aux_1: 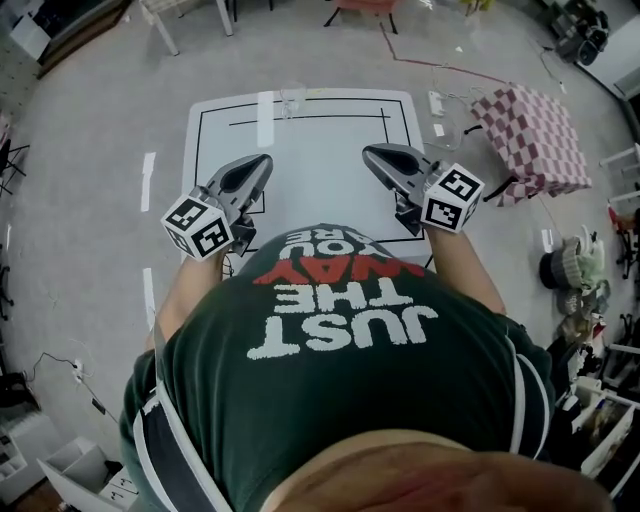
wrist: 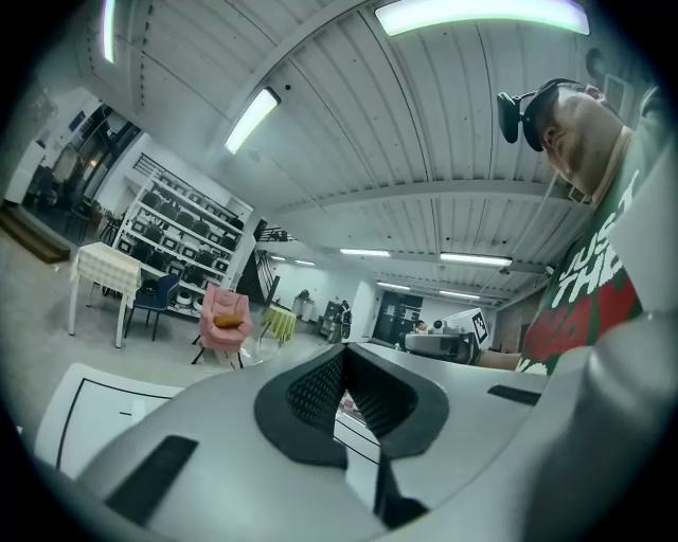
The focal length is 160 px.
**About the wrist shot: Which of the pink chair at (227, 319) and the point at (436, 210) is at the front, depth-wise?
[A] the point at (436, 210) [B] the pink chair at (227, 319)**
[B]

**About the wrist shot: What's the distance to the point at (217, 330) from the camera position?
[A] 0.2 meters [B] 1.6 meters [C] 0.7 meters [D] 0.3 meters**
[B]

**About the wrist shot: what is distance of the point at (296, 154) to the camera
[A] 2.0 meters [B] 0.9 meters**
[A]

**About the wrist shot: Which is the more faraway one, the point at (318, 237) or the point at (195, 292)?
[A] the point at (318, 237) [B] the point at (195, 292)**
[A]

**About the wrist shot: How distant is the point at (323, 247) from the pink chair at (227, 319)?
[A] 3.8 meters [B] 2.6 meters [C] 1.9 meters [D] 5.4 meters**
[A]

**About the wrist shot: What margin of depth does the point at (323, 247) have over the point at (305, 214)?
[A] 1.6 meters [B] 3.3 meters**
[A]

